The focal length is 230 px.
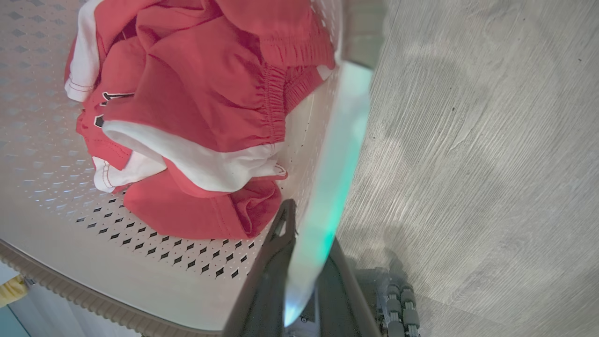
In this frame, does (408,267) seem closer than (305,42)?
No

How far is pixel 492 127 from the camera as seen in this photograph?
0.271 metres

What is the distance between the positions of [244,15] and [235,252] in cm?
16.4

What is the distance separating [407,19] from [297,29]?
0.632 feet

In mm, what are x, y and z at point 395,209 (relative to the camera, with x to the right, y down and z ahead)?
(145, 62, 336)

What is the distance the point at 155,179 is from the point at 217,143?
0.064 meters

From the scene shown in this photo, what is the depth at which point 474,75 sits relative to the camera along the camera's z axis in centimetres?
25.8

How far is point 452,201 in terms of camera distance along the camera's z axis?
1.021ft

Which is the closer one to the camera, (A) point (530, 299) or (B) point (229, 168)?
(B) point (229, 168)

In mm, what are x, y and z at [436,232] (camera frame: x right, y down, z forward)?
(205, 95, 332)

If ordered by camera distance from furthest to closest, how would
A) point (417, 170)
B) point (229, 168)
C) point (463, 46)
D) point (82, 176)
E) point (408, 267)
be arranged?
point (408, 267) → point (417, 170) → point (463, 46) → point (82, 176) → point (229, 168)

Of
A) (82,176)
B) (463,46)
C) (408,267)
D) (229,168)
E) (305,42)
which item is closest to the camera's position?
(305,42)

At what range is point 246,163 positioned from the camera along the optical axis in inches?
6.79

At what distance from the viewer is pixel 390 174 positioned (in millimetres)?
322

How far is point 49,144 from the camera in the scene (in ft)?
0.645

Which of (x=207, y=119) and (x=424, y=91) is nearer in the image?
(x=207, y=119)

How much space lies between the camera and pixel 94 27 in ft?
0.553

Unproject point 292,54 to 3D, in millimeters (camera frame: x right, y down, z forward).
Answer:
(-3, -72, 146)

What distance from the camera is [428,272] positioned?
359mm

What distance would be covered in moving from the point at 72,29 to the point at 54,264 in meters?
0.182

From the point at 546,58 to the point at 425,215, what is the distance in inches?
9.02

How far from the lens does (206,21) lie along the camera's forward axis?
154 millimetres

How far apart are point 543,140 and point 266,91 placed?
333 millimetres
